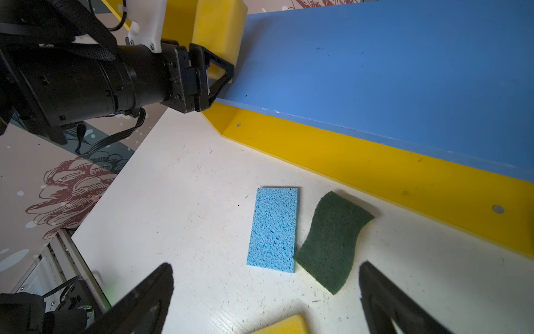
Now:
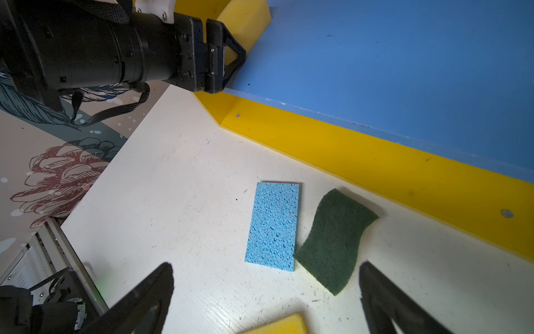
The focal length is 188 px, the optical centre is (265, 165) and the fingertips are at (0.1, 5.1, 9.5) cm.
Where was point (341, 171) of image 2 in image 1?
[337, 174]
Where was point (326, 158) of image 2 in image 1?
[323, 163]
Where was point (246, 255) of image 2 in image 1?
[248, 259]
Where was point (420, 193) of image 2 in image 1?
[413, 192]
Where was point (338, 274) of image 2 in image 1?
[336, 274]
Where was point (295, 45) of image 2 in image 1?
[287, 56]
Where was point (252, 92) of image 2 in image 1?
[249, 103]
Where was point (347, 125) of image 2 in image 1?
[336, 129]
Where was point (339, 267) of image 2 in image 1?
[337, 266]
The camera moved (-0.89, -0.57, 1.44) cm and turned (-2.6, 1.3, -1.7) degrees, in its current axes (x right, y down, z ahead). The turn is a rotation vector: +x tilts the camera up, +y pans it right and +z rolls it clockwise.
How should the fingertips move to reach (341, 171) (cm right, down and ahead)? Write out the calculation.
In image 1: (337, 174)
Lens distortion: small
With the camera's turn undone = (337, 174) rotated by (2.6, -1.3, 1.7) degrees = (332, 167)
Disparity in x = 332 - 341 = -9 px, too small to triangulate
Estimated depth ~ 29.5 cm
Right of the camera = (x - centre x) * depth / focal length = (341 - 265) * 29.5 / 188 = 11.9 cm
Down from the camera = (y - centre y) * depth / focal length = (171 - 165) * 29.5 / 188 = 0.9 cm
Offset = (right, down, depth) - fingertips = (11.9, 0.9, 29.5) - (0.1, 5.1, 9.5) = (11.8, -4.2, 20.0) cm
Is that point where the fingertips would close? no
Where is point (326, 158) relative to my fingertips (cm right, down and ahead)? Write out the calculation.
In image 1: (323, 163)
Lens distortion: small
With the camera's turn undone = (323, 163) rotated by (2.6, -1.3, 1.7) degrees = (319, 156)
Disparity in x = 319 - 326 = -7 px, too small to triangulate
Estimated depth ~ 31.2 cm
Right of the camera ~ 10.2 cm
Down from the camera ~ -1.0 cm
Offset = (right, down, depth) - fingertips = (10.2, -1.0, 31.2) - (0.1, 5.1, 9.5) = (10.1, -6.1, 21.7) cm
Is that point where the fingertips would close? no
